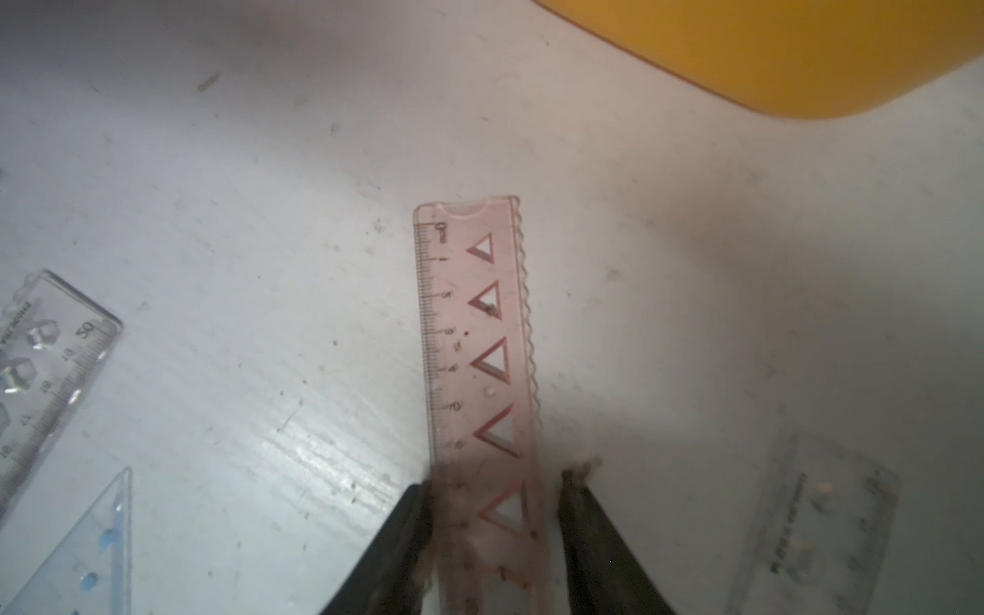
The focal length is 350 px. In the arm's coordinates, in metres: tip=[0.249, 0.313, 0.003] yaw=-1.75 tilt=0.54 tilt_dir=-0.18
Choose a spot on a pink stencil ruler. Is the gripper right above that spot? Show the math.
Pink stencil ruler: at (473, 330)
Going straight down, the gripper lands at: (494, 502)
Offset right in the picture ≈ -0.007 m
Offset up in the picture ≈ 0.044 m
Picture right, in the arm's axes = (cos(yaw), sin(yaw)) = (cos(-1.75), sin(-1.75)) = (-0.178, -0.984)
Picture up, in the arm's axes = (-sin(yaw), cos(yaw)) = (0.984, -0.178)
Move = offset right · picture right + offset up · picture up = -0.007 · (-0.178, -0.984) + 0.044 · (0.984, -0.178) = (0.045, -0.001) m
New position = tip + move = (0.249, 0.313) + (0.045, -0.001) = (0.294, 0.312) m
Distance to move = √(0.045² + (-0.001)²) = 0.045 m
Lined up (within 0.02 m)? 0.045 ≥ 0.02, so no
